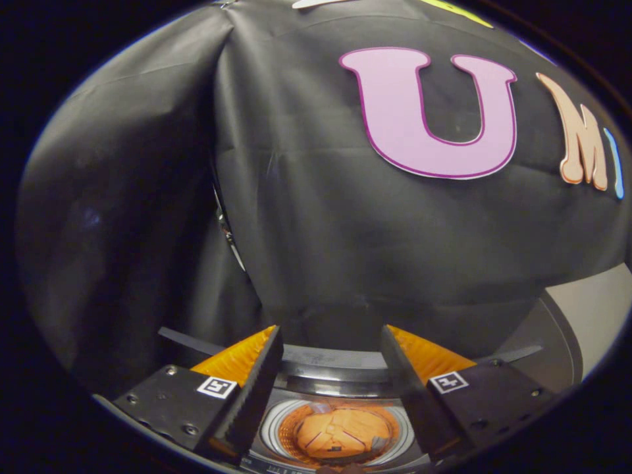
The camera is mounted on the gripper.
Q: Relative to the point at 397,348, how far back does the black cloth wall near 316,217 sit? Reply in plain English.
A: The black cloth wall near 316,217 sits 0.253 meters further back.
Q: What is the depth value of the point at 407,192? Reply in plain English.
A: It's about 0.300 meters away.
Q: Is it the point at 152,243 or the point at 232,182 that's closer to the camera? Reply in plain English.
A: The point at 152,243 is closest.
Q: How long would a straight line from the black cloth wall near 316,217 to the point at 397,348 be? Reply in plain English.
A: Somewhere around 0.279 meters.
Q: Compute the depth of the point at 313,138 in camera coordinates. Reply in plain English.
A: That's 0.297 meters.
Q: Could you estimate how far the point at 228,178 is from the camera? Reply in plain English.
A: It's roughly 0.306 meters from the lens.
